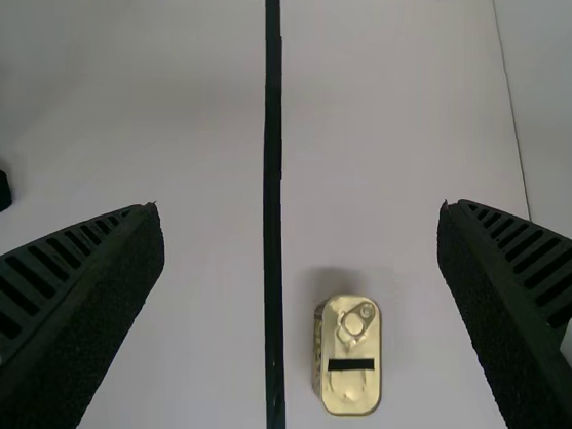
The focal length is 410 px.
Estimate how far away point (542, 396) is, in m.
0.061
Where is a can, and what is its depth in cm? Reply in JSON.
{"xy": [347, 320], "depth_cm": 36.5}
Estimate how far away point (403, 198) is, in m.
0.459
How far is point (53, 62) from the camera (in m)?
0.415
